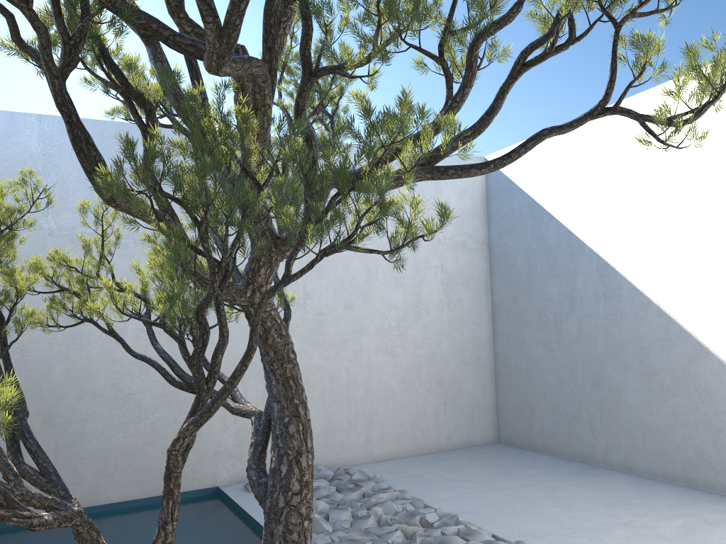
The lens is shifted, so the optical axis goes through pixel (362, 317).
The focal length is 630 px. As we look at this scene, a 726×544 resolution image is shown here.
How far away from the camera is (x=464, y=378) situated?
5.87 meters

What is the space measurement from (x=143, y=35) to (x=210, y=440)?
11.4 feet

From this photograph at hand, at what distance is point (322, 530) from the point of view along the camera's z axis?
3.65m

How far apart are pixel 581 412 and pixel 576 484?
2.70 feet

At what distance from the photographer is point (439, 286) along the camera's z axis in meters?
5.78

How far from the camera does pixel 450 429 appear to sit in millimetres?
5791

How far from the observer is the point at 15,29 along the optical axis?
4.98 feet

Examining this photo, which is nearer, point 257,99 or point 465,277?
point 257,99

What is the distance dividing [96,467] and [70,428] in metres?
0.34

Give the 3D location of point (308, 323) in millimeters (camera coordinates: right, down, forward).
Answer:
(-454, 49, 5187)

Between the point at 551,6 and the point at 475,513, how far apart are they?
10.2 feet

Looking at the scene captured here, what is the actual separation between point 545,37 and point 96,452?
409 centimetres

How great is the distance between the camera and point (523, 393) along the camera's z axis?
5675 mm

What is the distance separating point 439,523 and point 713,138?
296 centimetres

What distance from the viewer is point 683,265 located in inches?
166

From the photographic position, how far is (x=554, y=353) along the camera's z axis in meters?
5.32

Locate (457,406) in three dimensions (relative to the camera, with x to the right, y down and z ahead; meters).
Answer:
(0.88, 0.83, 5.83)

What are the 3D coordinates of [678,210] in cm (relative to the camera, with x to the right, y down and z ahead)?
(213, -72, 422)

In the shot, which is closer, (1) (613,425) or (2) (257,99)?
(2) (257,99)

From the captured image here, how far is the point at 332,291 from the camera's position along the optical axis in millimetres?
5294

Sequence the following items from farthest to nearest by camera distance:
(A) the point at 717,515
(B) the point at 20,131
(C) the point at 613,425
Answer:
(C) the point at 613,425 > (B) the point at 20,131 > (A) the point at 717,515

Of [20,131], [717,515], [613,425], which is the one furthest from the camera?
[613,425]

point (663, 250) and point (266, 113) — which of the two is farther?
point (663, 250)
